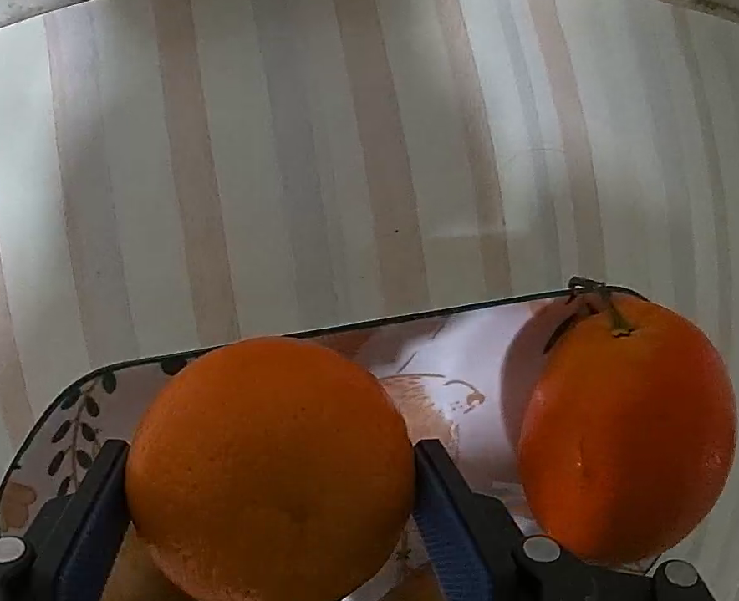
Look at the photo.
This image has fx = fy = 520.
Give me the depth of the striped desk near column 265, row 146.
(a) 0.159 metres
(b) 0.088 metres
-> (a) 0.159 metres
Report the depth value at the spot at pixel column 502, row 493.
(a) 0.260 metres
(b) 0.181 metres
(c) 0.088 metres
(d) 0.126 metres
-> (b) 0.181 metres
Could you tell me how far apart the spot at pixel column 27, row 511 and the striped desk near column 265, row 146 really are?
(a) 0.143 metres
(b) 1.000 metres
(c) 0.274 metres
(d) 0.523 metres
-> (a) 0.143 metres
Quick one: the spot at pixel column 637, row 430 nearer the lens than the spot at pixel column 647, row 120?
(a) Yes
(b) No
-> (a) Yes
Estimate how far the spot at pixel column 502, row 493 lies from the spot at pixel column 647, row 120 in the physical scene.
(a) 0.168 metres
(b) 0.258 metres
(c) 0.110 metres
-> (a) 0.168 metres
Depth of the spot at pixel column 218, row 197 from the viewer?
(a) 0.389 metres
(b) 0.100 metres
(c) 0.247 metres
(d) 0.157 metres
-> (d) 0.157 metres
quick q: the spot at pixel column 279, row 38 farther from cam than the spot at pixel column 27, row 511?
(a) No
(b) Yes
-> (b) Yes
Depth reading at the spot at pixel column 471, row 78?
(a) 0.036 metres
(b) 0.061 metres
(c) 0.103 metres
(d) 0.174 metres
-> (d) 0.174 metres
